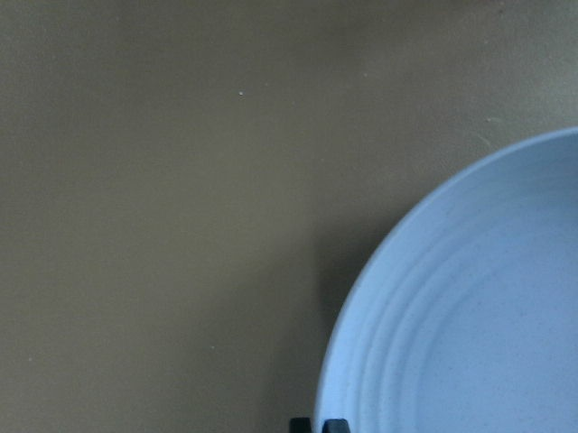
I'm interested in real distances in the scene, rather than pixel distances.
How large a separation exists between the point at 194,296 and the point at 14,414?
0.085 m

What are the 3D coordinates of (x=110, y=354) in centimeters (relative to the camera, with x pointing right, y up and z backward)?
(-7.2, -5.5, -16.8)

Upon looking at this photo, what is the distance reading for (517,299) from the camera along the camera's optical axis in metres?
0.174

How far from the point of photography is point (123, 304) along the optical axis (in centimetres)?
16.9

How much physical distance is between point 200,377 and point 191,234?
0.191 feet

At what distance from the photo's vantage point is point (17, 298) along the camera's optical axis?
0.167 meters

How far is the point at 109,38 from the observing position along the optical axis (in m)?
0.170

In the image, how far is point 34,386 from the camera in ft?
0.546

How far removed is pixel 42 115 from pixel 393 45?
0.146 m

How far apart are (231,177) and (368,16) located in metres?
0.088

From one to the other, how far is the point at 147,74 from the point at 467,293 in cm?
15.8

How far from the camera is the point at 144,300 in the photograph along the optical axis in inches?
6.66

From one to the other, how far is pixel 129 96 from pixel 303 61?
7.2 cm

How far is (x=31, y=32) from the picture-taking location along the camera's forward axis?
16.8cm

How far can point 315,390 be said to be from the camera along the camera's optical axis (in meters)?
0.172

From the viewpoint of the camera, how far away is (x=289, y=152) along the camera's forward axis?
0.567 feet

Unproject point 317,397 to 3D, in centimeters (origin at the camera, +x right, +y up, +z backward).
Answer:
(1.1, -7.3, -17.2)

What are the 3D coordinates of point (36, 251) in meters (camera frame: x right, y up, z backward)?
(-0.101, -0.013, -0.167)
